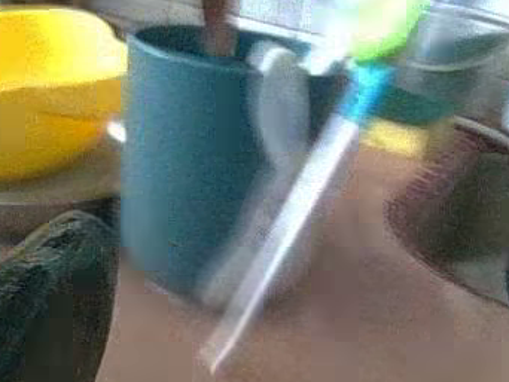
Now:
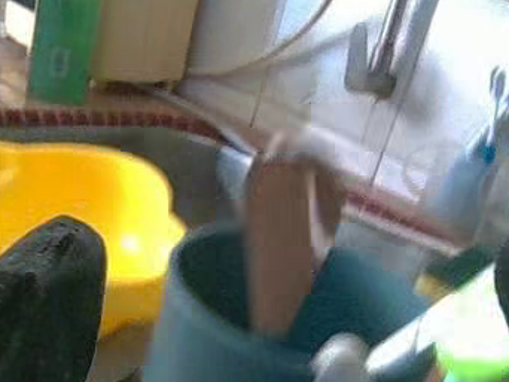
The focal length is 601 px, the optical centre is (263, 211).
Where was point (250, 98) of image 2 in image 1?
[161, 0]
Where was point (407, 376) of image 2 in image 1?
[333, 74]
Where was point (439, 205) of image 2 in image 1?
hidden
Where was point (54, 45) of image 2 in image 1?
out of view
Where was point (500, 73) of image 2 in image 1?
out of view
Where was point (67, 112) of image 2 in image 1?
out of view
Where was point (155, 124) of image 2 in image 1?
hidden
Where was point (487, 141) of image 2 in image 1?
out of view
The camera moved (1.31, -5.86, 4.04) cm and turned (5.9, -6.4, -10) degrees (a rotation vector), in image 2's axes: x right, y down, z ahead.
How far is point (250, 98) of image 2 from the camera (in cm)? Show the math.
Same point in image 1: (161, 0)
Lens distortion: small
Without the rotation = (161, 0) rotated by (-5.9, 6.4, 10) degrees = (262, 61)
Shift in y = 61 - 98 = -37 px
Pixels from centre = 61 - 211 = -150 px
Depth = (focal length * move down - pixels from centre * move ahead) / shift = (601 * (-5.86) - (-150) * 4.04) / (-37) = (-3521.86 - (-606)) / (-37) = -2915.86 / (-37) = 78.8 cm
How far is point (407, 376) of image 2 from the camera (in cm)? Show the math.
Same point in image 1: (333, 74)
Lens distortion: small
Without the rotation = (333, 74) rotated by (-5.9, 6.4, 10) degrees = (418, 155)
Shift in y = 155 - 376 = -221 px
Pixels from centre = 155 - 211 = -56 px
Depth = (focal length * move down - pixels from centre * move ahead) / shift = (601 * (-5.86) - (-56) * 4.04) / (-221) = (-3521.86 - (-226.24)) / (-221) = -3295.62 / (-221) = 14.9 cm
